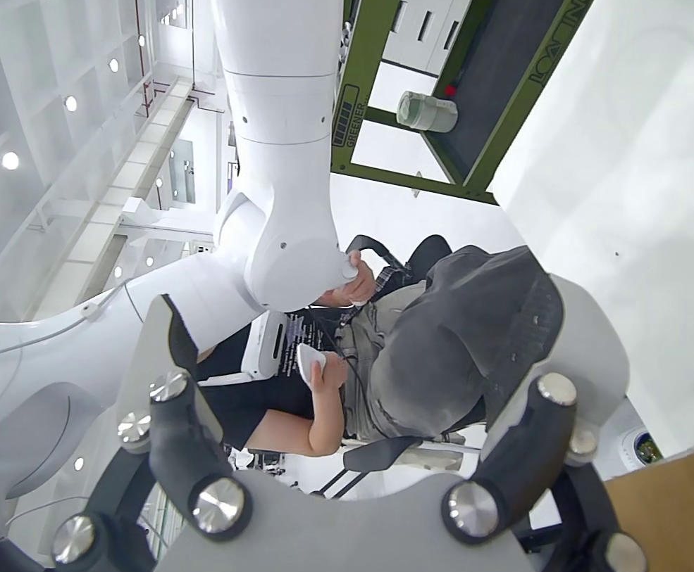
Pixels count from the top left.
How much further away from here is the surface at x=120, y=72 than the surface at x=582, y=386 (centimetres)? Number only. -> 535.1
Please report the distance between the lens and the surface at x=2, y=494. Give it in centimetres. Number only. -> 23.9
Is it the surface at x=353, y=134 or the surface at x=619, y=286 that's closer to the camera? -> surface at x=619, y=286
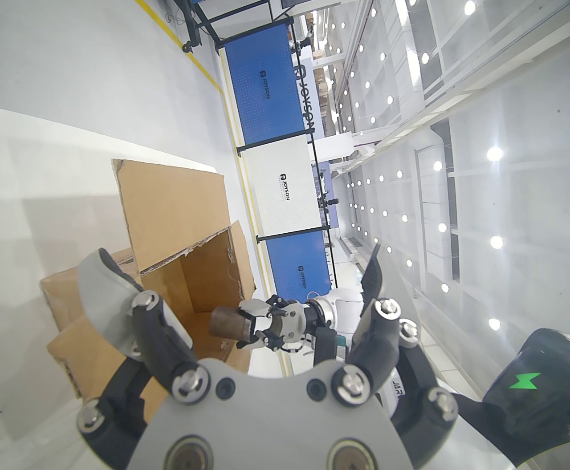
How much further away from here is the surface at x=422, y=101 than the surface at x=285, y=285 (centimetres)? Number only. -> 80.7
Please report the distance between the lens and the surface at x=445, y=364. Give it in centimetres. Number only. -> 456.7
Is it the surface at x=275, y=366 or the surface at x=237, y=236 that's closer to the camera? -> surface at x=237, y=236
